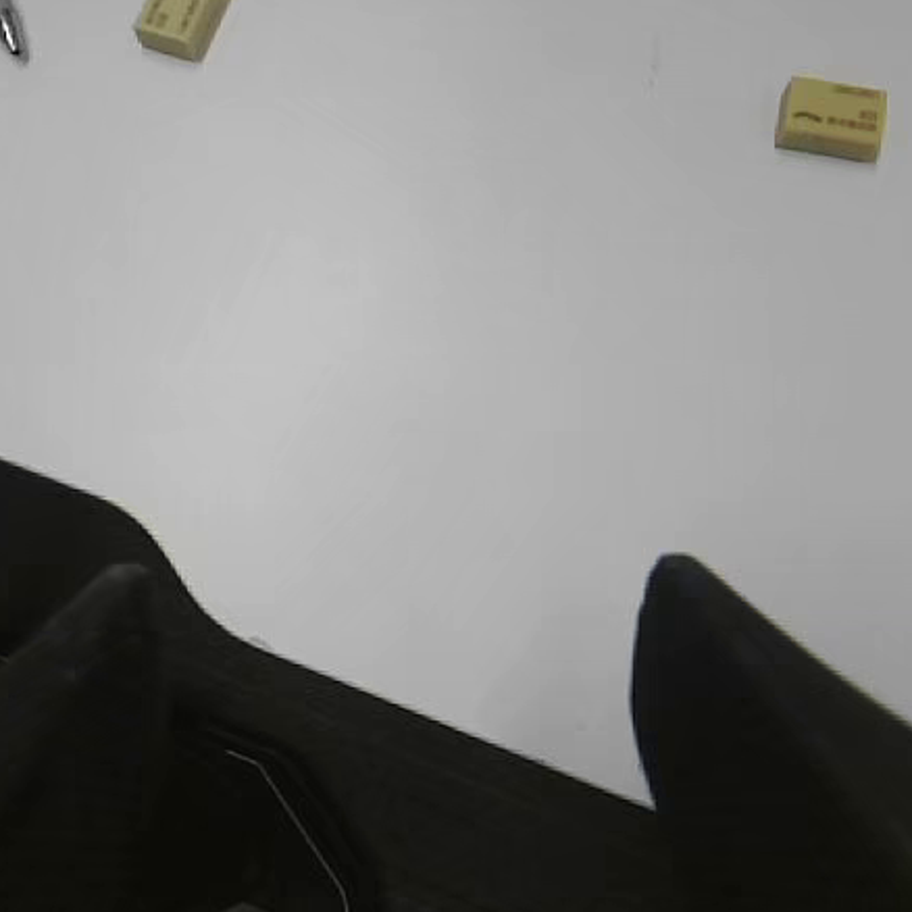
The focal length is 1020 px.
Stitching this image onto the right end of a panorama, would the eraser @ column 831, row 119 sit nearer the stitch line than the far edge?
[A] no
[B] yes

[A] no

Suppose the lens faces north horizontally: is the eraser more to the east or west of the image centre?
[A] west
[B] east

[B] east

